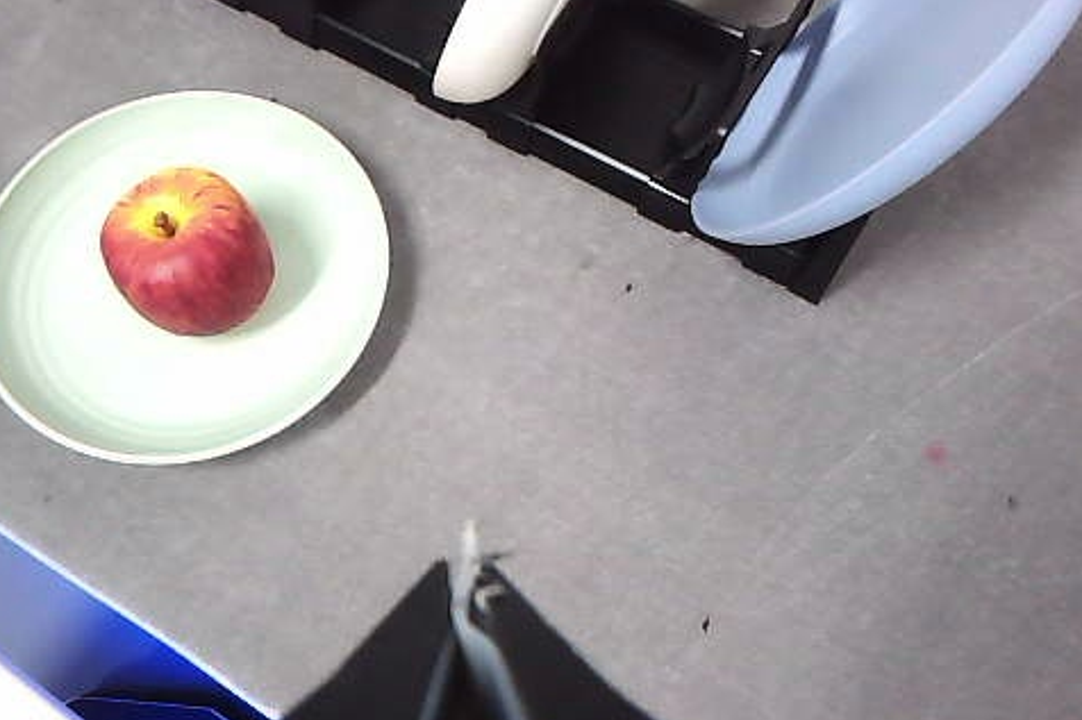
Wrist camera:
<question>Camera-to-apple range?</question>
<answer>44.0 cm</answer>
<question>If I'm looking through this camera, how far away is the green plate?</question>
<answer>48.8 cm</answer>
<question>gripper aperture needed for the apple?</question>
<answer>6.8 cm</answer>
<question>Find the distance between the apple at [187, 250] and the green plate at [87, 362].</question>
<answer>9.0 cm</answer>
